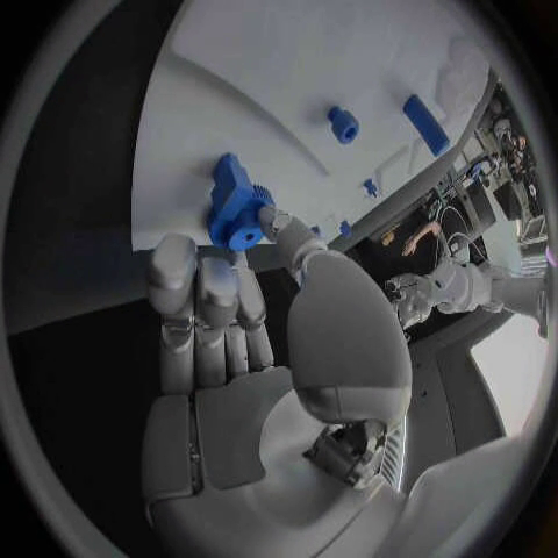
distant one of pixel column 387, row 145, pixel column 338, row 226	pixel column 338, row 226
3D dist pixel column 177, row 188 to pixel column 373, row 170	8 inches
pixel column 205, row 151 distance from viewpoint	3 inches
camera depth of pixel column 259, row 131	3 inches
